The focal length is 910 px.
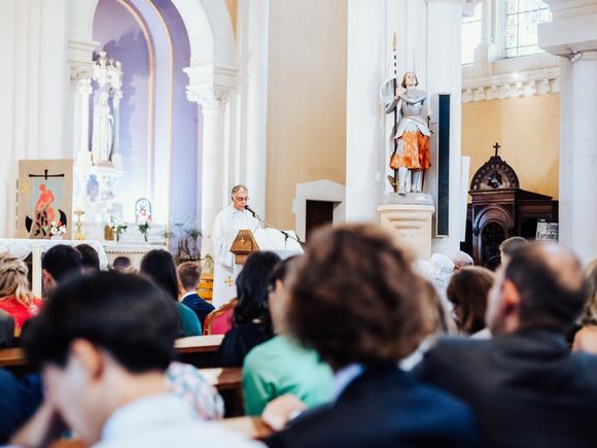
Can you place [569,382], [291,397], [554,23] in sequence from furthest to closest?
[554,23] > [291,397] > [569,382]

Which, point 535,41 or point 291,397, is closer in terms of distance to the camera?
point 291,397

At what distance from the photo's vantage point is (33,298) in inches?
194

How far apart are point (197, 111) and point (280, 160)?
174cm

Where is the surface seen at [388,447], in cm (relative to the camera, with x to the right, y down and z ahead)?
(15, 36, 148)

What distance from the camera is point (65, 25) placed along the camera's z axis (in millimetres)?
11658

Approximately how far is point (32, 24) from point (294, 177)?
4.79 meters

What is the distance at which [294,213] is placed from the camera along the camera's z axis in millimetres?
14353

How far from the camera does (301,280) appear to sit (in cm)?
159

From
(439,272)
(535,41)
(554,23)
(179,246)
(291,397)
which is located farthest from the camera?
(535,41)

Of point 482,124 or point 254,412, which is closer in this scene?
point 254,412

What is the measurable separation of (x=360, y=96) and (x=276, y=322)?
8028mm

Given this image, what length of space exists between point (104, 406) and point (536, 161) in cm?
1581

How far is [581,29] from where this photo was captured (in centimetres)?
965

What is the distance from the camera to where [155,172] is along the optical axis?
587 inches

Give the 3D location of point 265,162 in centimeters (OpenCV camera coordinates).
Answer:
(-51, -95, 1399)

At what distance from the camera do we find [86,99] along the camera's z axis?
13613mm

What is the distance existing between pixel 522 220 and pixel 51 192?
25.2 feet

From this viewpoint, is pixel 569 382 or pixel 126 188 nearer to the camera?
pixel 569 382

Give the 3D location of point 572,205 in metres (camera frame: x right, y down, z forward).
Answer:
(2.98, -0.20, 9.93)

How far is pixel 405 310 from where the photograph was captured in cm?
157

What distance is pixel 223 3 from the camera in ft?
46.2

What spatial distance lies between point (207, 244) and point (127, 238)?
1195 millimetres
